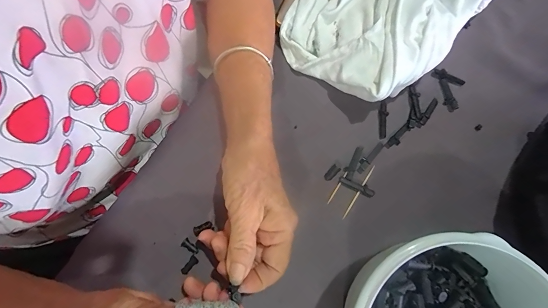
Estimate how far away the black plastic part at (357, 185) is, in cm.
30.1
